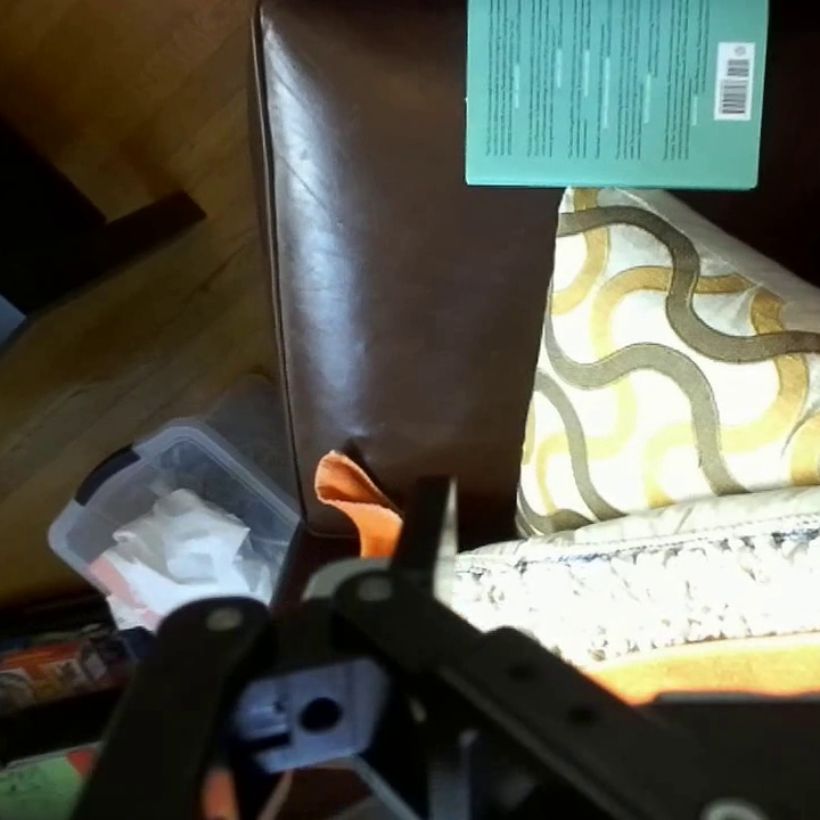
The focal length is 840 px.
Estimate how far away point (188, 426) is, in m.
1.08
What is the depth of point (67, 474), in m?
1.48
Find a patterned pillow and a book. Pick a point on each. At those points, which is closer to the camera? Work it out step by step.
Patterned pillow: at (723, 388), depth ≈ 58.6 cm
Book: at (613, 104), depth ≈ 66.3 cm
Depths: 58.6 < 66.3
Answer: patterned pillow
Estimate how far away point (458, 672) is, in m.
0.09
